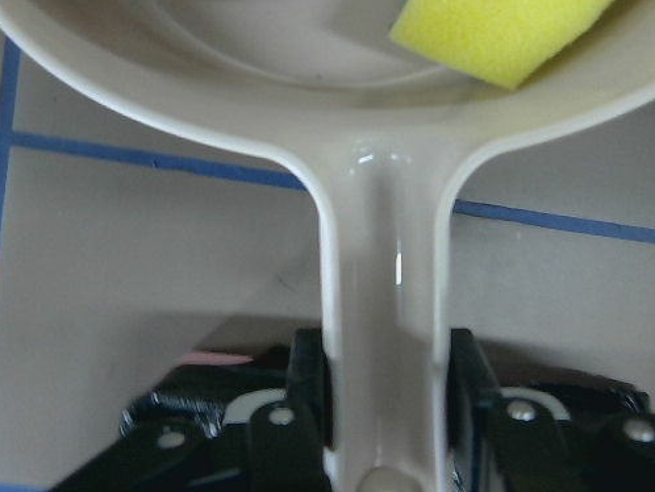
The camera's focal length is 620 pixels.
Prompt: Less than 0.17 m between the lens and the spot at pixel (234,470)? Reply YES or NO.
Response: YES

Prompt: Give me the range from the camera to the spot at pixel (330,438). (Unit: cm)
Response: 14.7 cm

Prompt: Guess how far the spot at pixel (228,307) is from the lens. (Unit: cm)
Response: 40.7 cm

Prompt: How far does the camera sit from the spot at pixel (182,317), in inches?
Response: 16.0 in

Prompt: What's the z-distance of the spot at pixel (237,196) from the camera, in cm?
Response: 39.7 cm

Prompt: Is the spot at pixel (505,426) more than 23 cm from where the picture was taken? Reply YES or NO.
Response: NO

